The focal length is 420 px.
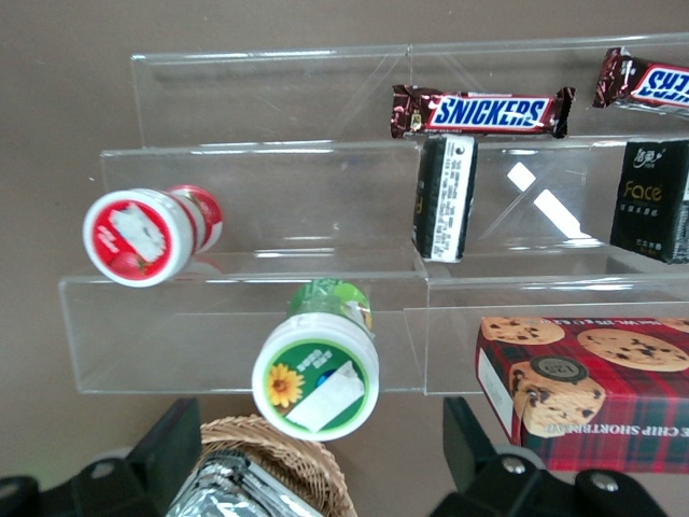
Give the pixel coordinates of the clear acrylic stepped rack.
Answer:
[258,162]

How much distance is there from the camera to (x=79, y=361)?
266 mm

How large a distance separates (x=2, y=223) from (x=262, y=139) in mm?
272

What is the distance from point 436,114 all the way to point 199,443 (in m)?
0.284

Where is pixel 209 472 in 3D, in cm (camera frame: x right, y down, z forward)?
(-12.5, 19.1, 36.8)

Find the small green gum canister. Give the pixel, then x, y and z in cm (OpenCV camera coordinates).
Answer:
[319, 365], at (-1.3, 4.5, 17.4)

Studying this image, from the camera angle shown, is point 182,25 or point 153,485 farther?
point 182,25

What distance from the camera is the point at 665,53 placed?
1.152ft

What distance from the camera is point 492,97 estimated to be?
0.321 metres

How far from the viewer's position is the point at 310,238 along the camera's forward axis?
396mm

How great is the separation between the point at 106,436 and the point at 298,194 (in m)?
0.345

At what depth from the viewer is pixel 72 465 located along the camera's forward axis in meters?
0.463

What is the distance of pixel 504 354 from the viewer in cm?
21.0

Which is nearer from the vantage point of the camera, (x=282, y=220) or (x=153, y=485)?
(x=153, y=485)

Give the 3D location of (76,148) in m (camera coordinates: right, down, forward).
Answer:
(-0.255, -0.104, 0.385)

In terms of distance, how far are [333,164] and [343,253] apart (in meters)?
0.084

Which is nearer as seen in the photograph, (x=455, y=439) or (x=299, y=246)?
(x=455, y=439)

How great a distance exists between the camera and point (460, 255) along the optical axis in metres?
0.257

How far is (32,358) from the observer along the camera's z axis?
1.425ft
